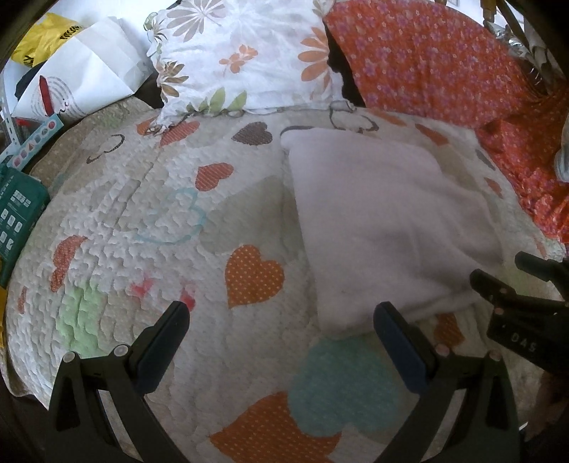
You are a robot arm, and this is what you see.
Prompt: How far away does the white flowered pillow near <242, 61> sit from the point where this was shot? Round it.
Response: ~33 cm

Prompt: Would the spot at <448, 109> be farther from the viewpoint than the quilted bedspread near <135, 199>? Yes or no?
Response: yes

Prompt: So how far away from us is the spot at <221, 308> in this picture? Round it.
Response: ~17 cm

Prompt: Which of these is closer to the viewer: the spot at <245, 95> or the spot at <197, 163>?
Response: the spot at <197, 163>

